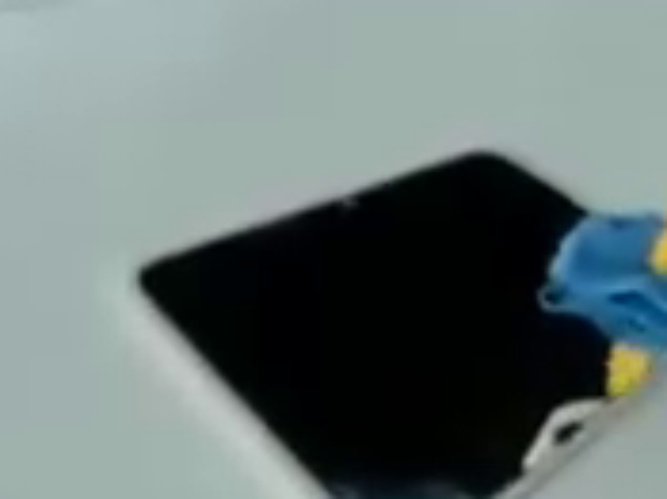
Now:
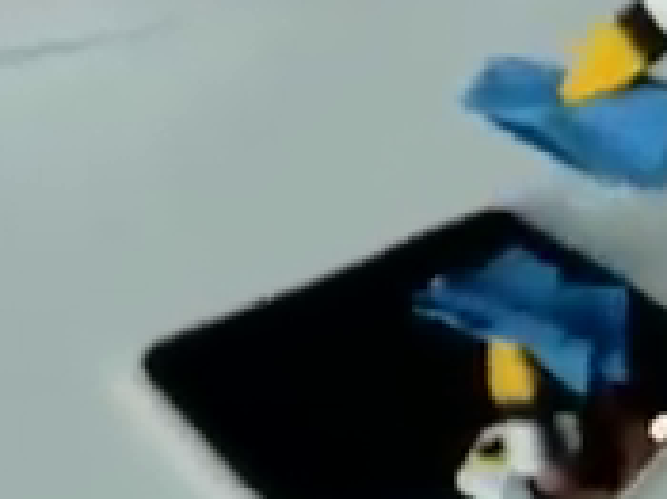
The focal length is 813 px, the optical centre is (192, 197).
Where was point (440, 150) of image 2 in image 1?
[441, 96]
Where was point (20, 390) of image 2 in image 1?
[26, 306]
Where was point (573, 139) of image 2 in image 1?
moved
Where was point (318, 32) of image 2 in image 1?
out of view
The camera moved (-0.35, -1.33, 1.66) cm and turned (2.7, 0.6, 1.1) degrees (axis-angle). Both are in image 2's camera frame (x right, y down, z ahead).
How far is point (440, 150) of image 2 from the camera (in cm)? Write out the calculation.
Same point in image 1: (441, 96)
Lens distortion: too large to triangulate
Depth by eye: about 48.3 cm
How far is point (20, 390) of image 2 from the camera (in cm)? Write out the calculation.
Same point in image 1: (26, 306)
Lens distortion: too large to triangulate
Depth by eye: about 29.3 cm
